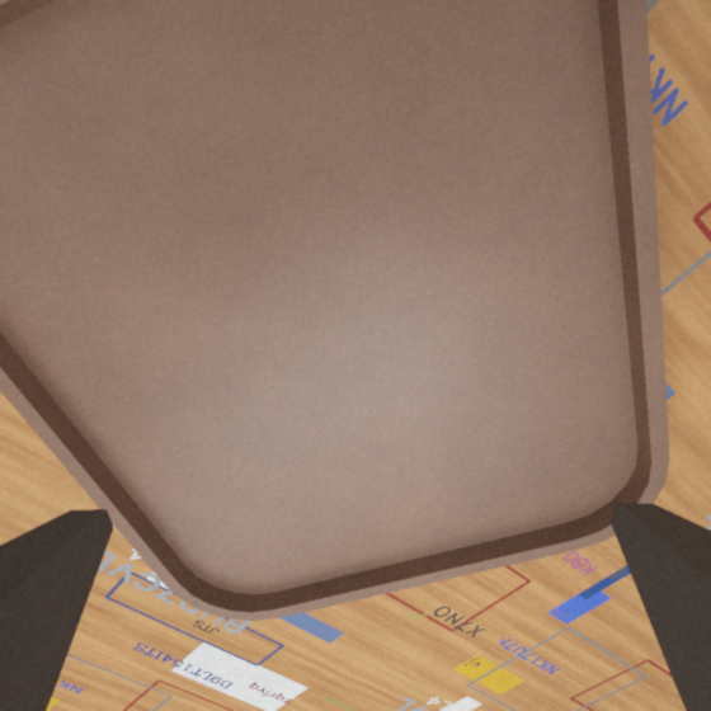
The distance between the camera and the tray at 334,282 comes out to 12.0 cm.
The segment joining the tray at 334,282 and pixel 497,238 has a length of 4.5 cm.
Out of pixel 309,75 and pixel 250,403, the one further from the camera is pixel 250,403.
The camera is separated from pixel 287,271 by 11.9 cm.
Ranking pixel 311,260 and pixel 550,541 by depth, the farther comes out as pixel 550,541.
